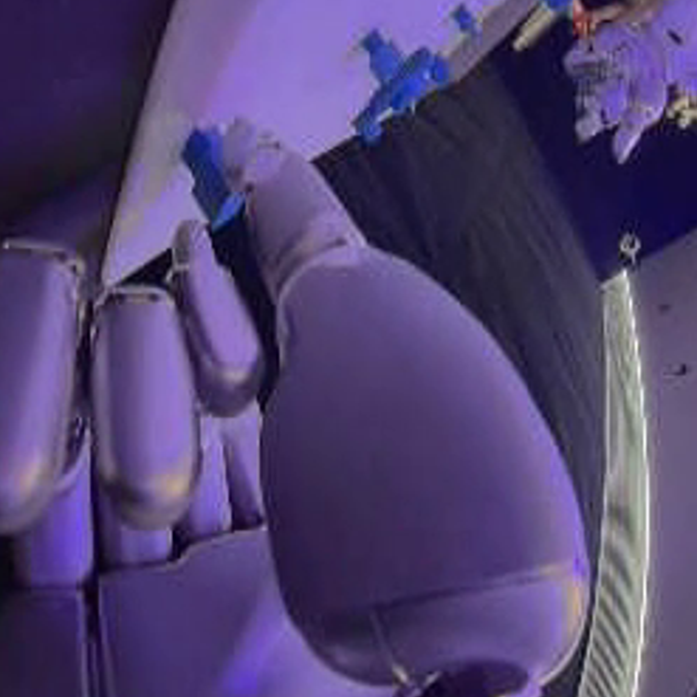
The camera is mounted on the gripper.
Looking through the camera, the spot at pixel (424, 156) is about 1181 mm away.
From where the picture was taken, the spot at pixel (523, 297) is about 1397 mm away.
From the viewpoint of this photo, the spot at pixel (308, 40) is 94 mm away.
